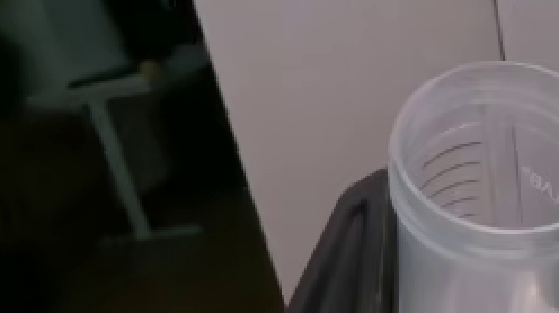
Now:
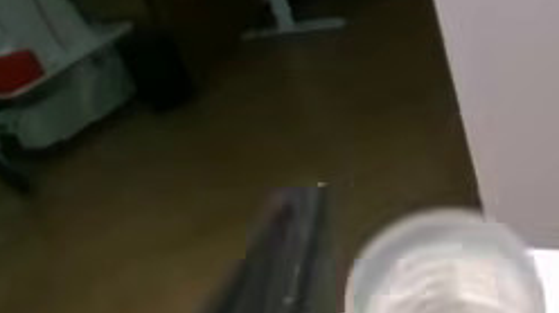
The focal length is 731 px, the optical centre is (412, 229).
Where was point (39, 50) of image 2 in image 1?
out of view
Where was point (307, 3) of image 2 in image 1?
[162, 212]
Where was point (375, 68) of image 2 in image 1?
[230, 276]
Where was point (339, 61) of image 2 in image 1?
[195, 269]
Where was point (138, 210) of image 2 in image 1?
out of view
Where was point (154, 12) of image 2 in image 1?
[7, 225]
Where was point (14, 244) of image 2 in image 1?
out of view
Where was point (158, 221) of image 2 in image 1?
out of view
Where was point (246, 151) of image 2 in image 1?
out of view
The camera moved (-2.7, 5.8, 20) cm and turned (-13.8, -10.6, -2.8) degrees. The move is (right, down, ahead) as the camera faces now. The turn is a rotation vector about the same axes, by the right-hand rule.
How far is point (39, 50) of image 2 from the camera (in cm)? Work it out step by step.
Same point in image 1: out of view, so can't triangulate
Depth ≈ 293.9 cm
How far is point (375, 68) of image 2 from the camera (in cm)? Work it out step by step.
Same point in image 1: (230, 276)
Lens distortion: small
Without the rotation = (230, 276) rotated by (13.8, 10.6, 2.8) degrees = (370, 94)
Shift in y = 94 − 68 = 26 px
Pixels from centre = 94 − 229 = -135 px
Depth = (focal length × move down − pixels from centre × move ahead) / shift = (731 × 5.8 − (-135) × 20) / 26 = (4239.8 − (-2700)) / 26 = 6939.8 / 26 = 266.9 cm
